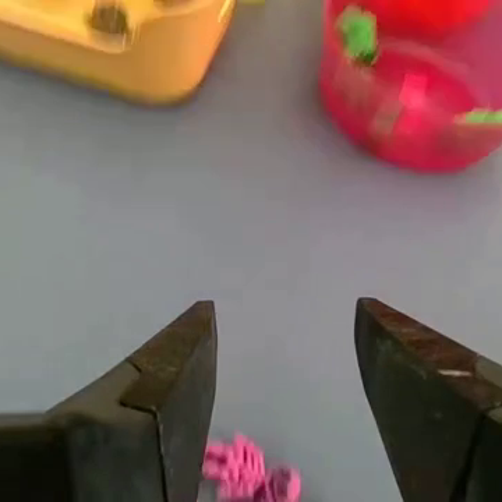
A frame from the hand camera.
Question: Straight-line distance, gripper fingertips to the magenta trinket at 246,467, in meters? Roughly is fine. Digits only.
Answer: 0.06

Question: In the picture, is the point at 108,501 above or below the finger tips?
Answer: below

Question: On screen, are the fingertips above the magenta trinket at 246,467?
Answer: yes

